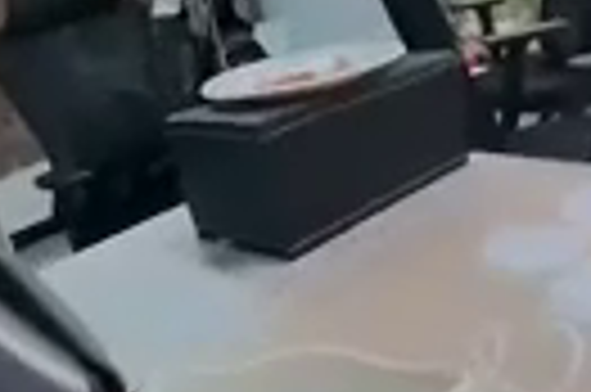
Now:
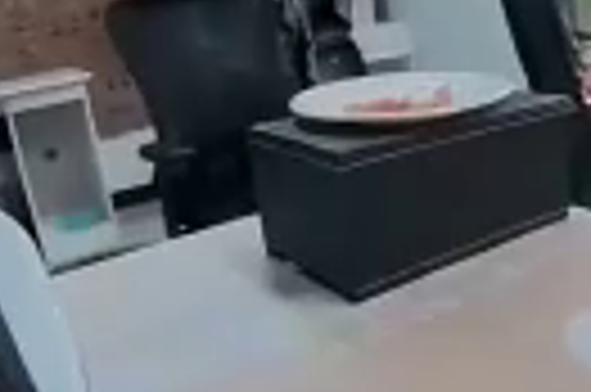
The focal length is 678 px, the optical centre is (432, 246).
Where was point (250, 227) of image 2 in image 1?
[176, 216]
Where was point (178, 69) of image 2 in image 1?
[62, 96]
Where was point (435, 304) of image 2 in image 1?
[361, 249]
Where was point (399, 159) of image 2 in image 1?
[311, 124]
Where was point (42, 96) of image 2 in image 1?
out of view
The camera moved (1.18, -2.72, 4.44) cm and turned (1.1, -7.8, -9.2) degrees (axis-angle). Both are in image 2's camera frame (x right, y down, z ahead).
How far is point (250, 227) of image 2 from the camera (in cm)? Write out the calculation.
Match in image 1: (176, 216)
Lens distortion: too large to triangulate
Depth by eye ≈ 55.3 cm
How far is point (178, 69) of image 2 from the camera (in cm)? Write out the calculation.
Match in image 1: (62, 96)
Lens distortion: too large to triangulate
Depth by eye ≈ 178.0 cm
